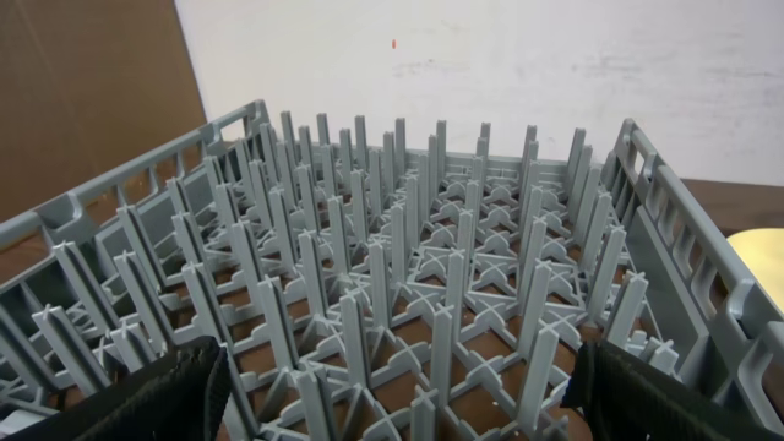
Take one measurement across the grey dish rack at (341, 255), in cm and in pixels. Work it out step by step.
Physical size ≈ 48.1 cm
Edges: (25, 270), (747, 270)
Apparent size = 747 - 25 = 722 px
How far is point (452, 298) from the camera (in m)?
0.265
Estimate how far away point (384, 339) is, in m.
0.296
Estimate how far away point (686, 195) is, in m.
0.296
